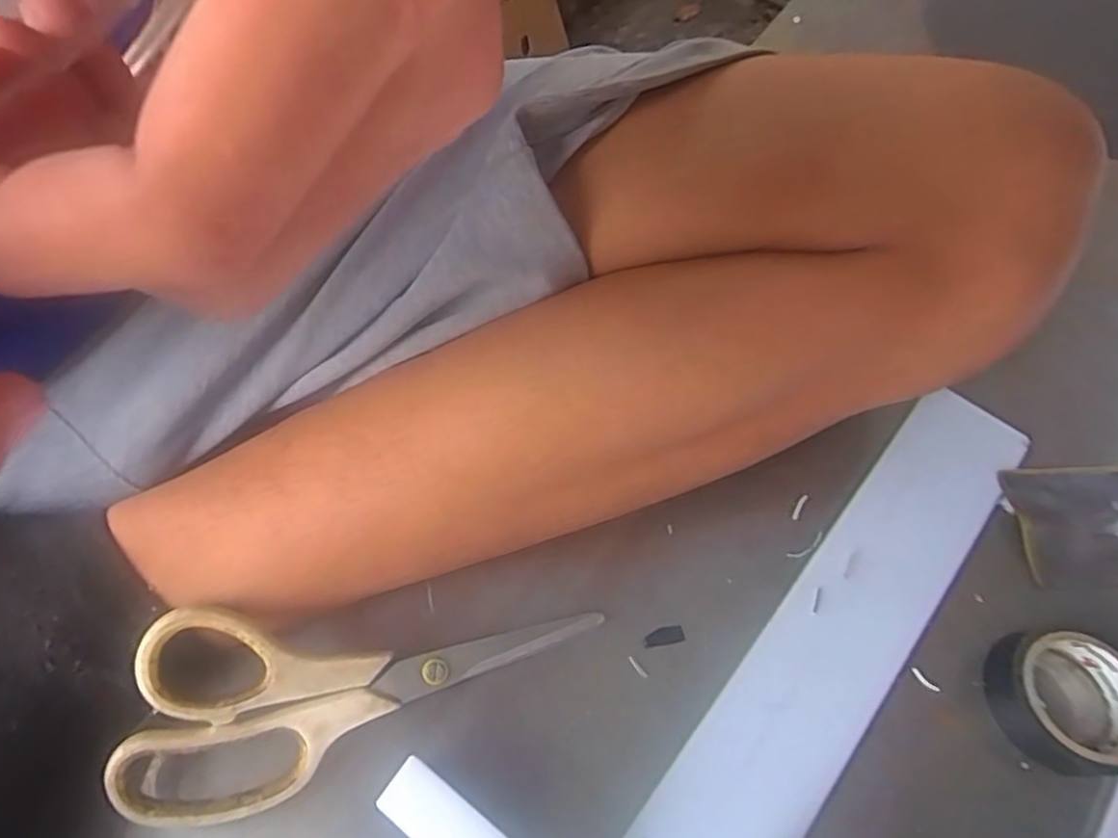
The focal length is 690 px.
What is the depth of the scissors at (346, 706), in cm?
26.4
